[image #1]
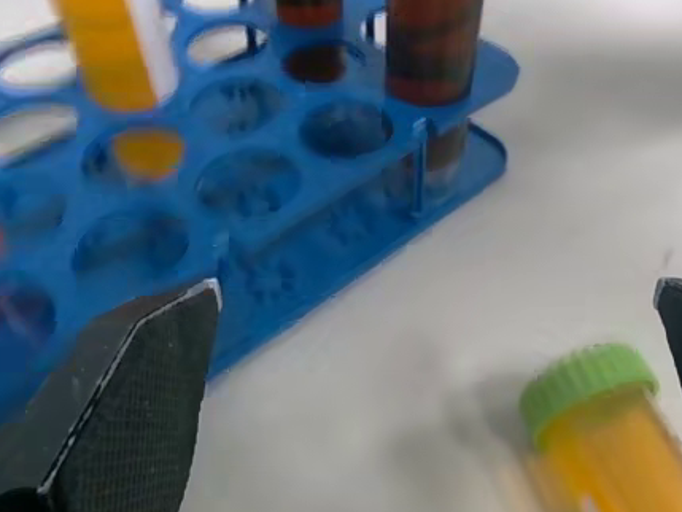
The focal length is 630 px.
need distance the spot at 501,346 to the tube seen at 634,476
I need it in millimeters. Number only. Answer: 53
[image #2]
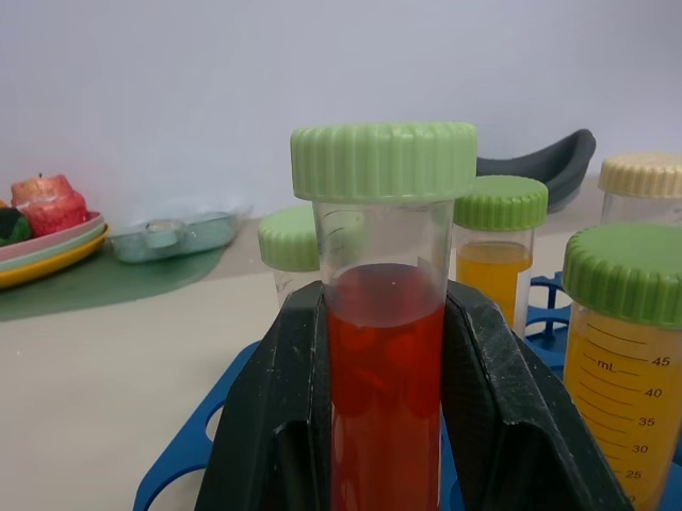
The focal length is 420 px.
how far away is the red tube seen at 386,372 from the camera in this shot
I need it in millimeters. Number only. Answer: 80
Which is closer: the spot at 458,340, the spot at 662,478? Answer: spot at 458,340
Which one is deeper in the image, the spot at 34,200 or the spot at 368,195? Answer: spot at 34,200
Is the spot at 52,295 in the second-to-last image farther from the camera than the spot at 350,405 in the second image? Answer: Yes.
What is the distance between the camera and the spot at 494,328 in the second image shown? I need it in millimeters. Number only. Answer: 71
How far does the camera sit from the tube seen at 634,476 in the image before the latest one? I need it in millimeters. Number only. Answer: 146
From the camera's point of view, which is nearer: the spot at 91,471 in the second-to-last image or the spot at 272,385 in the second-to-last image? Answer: spot at 91,471 in the second-to-last image
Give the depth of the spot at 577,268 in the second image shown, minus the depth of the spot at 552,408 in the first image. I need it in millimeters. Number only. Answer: -49
